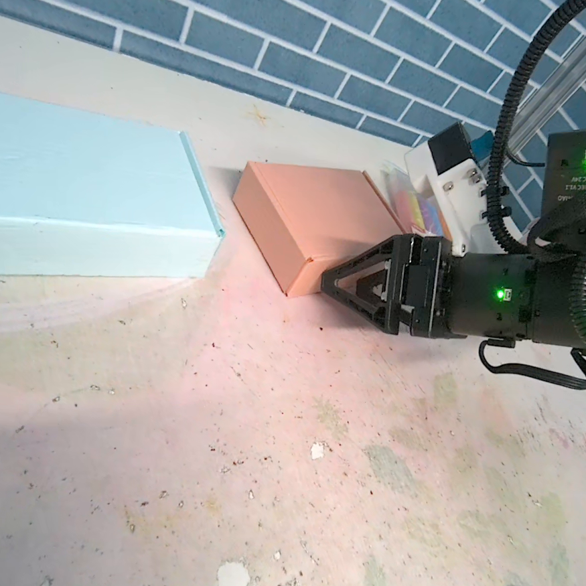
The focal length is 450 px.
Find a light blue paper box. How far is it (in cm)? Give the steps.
Location: (81, 192)
Edge pixels: (81, 275), (82, 110)
Size in pixels = √((82 − 81)² + (275 − 110)²) = 165 px
Real size ≈ 11.0 cm
Distance from the camera = focal length × real size ÷ size in pixels = 450 × 11.0 ÷ 165 = 30.0 cm
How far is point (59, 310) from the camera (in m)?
0.278
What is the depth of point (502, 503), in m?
0.387
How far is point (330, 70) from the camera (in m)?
0.584
